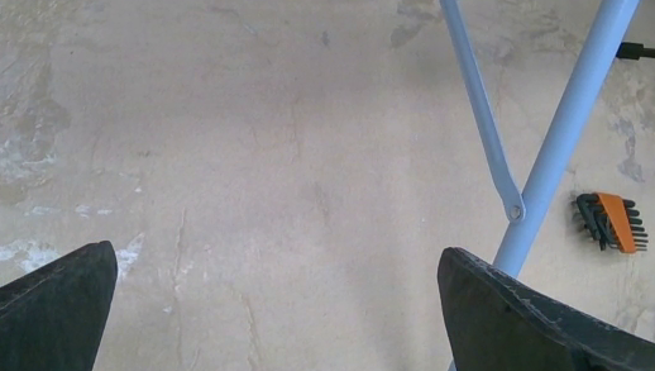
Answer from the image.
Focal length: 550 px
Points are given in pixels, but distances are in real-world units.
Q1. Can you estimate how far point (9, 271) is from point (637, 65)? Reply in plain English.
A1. roughly 53.6 centimetres

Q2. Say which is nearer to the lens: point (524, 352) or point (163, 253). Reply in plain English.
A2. That would be point (524, 352).

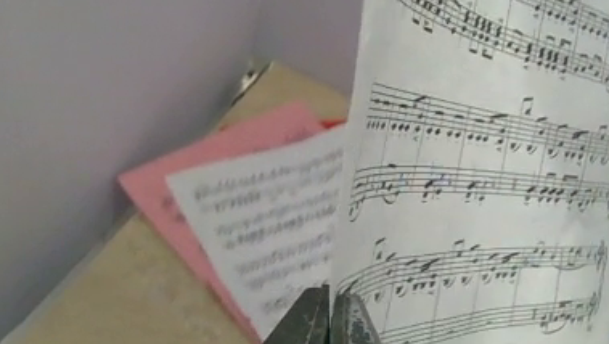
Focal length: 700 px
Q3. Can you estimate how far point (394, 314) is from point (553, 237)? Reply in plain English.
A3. roughly 5.7 centimetres

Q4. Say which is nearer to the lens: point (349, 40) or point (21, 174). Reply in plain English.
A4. That would be point (21, 174).

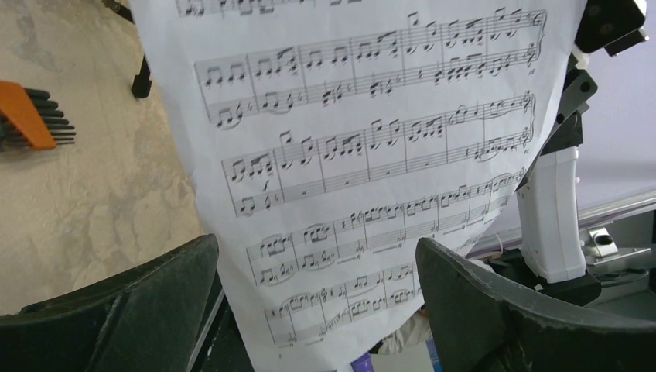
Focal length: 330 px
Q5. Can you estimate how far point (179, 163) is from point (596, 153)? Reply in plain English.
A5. roughly 78.7 centimetres

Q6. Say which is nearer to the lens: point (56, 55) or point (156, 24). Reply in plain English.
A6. That would be point (156, 24).

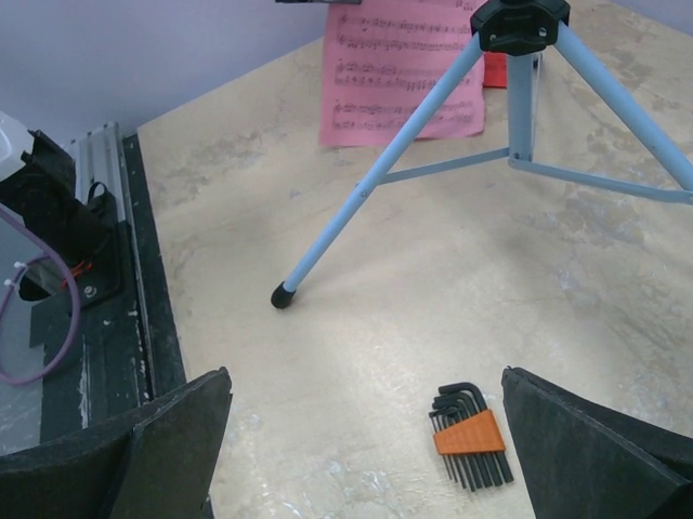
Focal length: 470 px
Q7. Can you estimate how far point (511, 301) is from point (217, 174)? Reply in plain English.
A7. roughly 43.3 centimetres

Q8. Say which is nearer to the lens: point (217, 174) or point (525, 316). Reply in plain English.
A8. That would be point (525, 316).

